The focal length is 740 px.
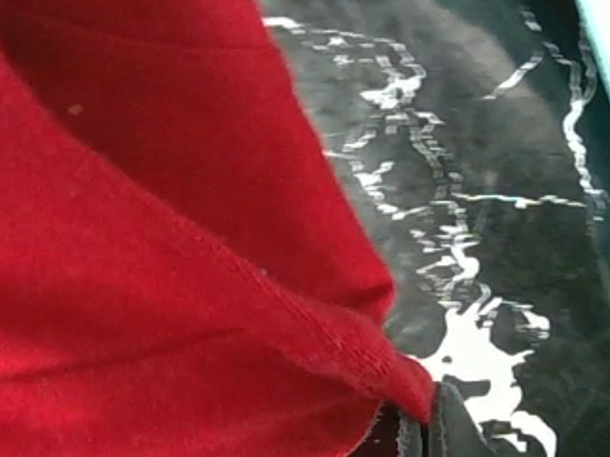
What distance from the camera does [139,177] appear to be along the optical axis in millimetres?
144

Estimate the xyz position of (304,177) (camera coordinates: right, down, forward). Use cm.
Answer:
(0.0, -1.0, 15.1)

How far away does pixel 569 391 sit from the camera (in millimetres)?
198

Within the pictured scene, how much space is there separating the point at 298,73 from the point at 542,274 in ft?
0.263

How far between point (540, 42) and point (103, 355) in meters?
0.115

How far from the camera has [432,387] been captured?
139 mm

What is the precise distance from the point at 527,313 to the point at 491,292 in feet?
0.044

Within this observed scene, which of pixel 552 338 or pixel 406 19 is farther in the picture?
pixel 552 338

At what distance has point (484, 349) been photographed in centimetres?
18.7

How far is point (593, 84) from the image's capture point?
0.174 meters

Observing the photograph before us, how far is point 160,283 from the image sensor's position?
0.468 feet

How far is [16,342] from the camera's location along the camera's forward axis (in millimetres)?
141

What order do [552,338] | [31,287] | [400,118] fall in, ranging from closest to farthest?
[31,287]
[400,118]
[552,338]

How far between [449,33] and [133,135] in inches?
2.74

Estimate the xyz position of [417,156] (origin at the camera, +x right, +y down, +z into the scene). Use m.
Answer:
(0.026, -0.016, 0.168)

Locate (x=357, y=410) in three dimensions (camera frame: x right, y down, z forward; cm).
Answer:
(1.1, 3.7, 15.0)

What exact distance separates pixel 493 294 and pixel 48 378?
10.3 cm

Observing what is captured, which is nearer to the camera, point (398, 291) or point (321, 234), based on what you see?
point (321, 234)

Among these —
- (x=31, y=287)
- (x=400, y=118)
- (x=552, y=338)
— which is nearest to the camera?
(x=31, y=287)

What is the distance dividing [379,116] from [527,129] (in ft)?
0.122

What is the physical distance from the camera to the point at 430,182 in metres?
0.171

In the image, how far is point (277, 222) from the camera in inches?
5.88

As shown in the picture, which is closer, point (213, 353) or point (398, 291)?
point (213, 353)
